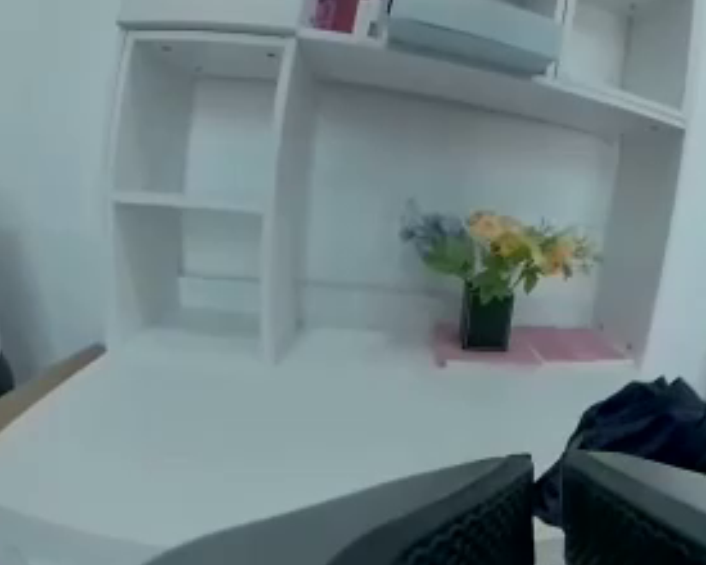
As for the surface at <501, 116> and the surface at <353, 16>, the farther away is the surface at <501, 116>.
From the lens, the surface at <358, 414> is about 21.0 inches away.
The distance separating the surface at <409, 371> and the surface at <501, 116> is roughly 21.9 inches.
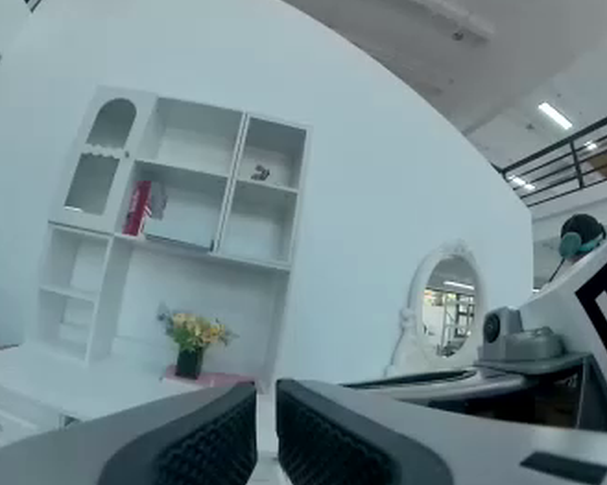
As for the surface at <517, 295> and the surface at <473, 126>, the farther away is the surface at <473, 126>.
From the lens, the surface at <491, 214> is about 70.1 inches away.
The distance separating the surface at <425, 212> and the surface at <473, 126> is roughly 174.3 inches.
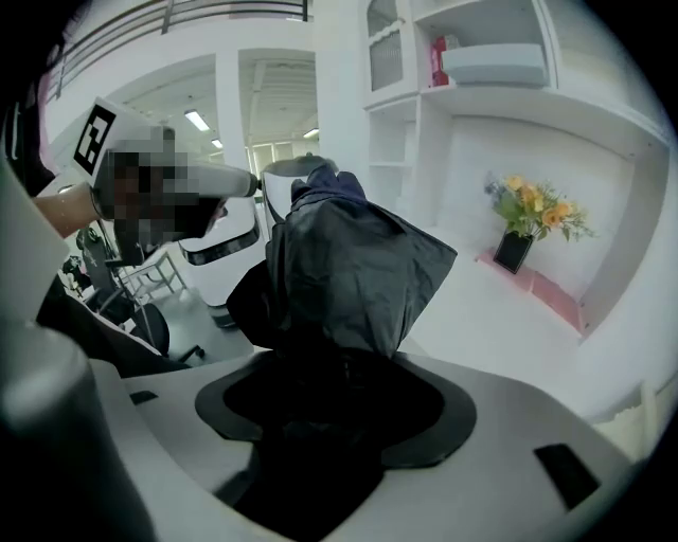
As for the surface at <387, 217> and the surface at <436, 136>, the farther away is the surface at <436, 136>.
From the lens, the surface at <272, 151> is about 164.0 inches away.
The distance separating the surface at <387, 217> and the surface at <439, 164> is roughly 26.6 inches.
